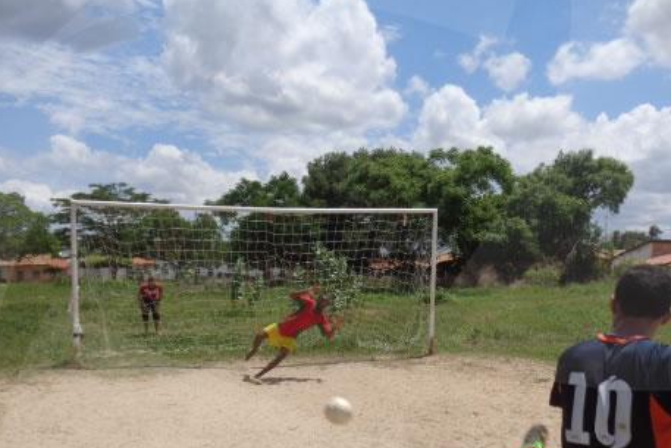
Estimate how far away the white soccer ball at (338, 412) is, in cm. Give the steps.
Edge pixels: (324, 410), (353, 410)
True size ~ 27.2 cm
Apparent size = 353 - 324 = 29 px
Focal length ~ 670 px
Depth = focal length * true size / apparent size = 670 * 27.2 / 29 = 628.4 cm
